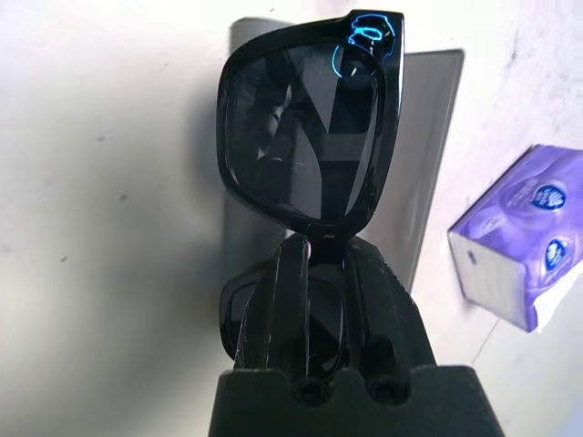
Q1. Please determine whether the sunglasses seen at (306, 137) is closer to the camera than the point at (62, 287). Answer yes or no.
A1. Yes

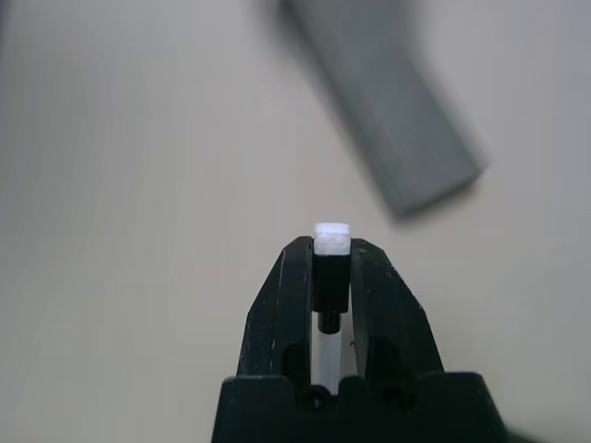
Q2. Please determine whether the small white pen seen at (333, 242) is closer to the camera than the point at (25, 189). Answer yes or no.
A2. Yes

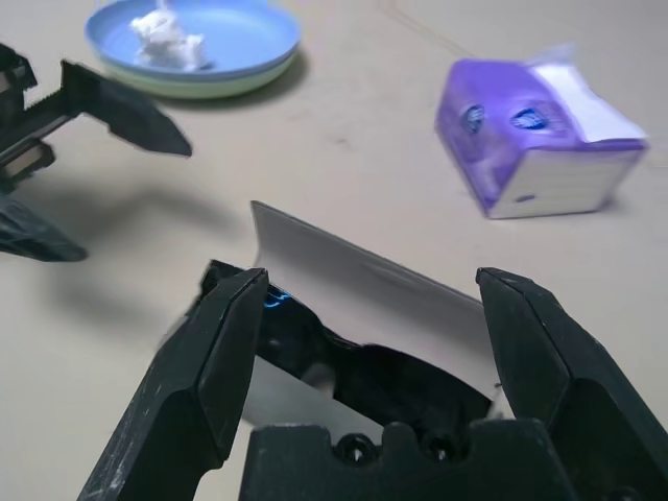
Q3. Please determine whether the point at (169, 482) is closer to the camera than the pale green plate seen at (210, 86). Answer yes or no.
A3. Yes

